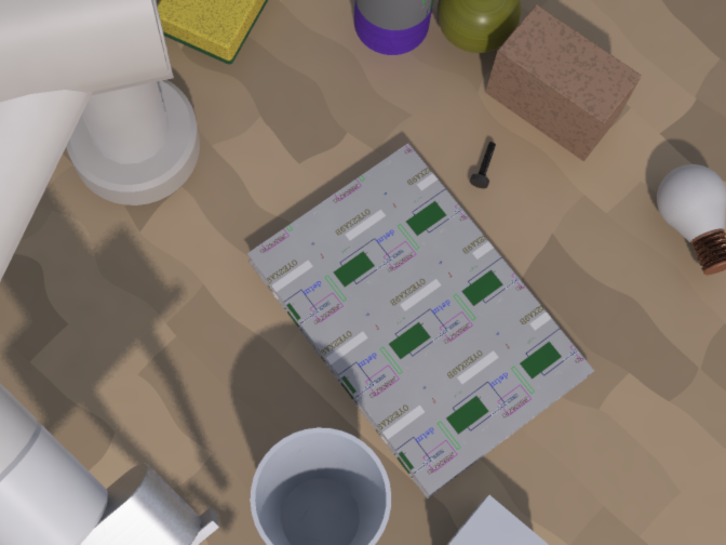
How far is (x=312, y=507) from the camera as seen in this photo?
853mm

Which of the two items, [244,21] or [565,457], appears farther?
[244,21]

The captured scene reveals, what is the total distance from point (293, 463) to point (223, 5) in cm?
36.1

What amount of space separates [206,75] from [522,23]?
0.806 ft

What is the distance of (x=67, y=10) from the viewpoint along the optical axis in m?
0.48

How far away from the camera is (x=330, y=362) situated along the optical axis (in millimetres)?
869

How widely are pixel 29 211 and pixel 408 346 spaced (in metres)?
0.38

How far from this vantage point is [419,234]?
0.90m

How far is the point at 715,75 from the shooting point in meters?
0.97

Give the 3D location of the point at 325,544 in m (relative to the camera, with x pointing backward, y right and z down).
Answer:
(-0.846, -0.026, 0.187)

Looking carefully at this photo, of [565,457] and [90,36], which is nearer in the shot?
[90,36]

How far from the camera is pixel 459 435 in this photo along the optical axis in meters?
0.86

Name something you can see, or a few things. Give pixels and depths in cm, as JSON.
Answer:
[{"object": "bolt", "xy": [481, 176], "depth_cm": 92.2}, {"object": "bulb", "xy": [698, 213], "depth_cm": 88.9}, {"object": "box", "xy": [561, 82], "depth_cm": 88.5}, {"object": "book", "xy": [419, 318], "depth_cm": 88.1}]

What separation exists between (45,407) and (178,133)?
0.22 m

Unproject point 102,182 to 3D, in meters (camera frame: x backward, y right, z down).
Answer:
(-0.889, -0.189, -0.066)

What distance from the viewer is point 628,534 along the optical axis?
860 mm

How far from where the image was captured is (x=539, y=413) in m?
0.88

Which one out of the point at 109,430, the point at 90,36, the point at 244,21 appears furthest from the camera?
the point at 244,21
